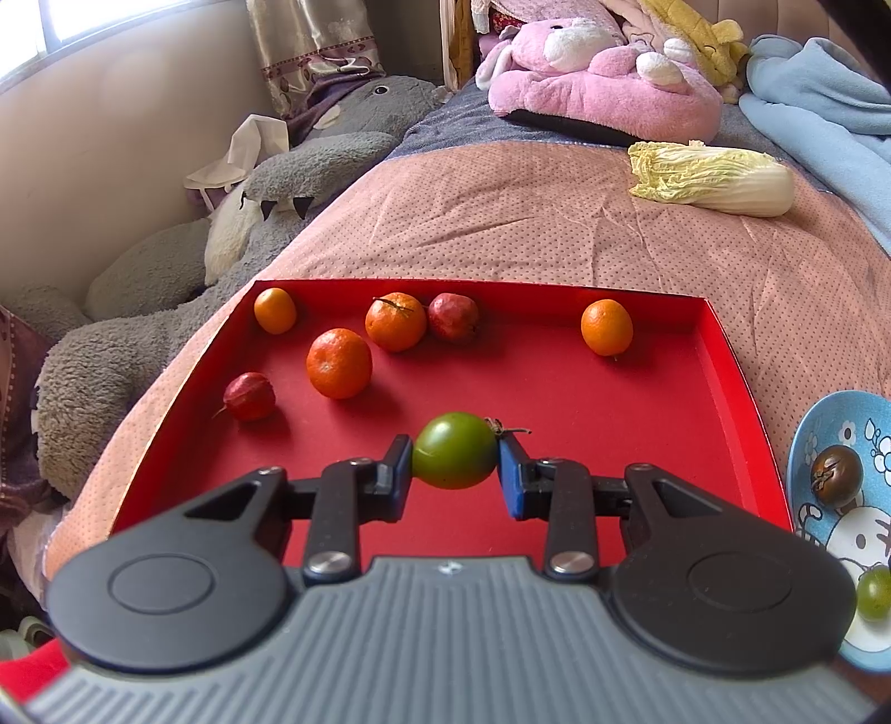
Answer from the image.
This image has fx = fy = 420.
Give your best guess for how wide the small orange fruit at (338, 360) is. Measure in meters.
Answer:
0.039 meters.
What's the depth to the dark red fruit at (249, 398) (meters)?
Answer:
0.217 meters.
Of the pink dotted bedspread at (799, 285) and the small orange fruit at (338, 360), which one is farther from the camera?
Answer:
The pink dotted bedspread.
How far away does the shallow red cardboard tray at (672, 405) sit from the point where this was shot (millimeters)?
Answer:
229 millimeters.
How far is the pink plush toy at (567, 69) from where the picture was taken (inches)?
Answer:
19.8 inches.
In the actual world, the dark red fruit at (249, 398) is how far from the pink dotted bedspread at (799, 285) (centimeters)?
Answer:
45.8 centimeters.
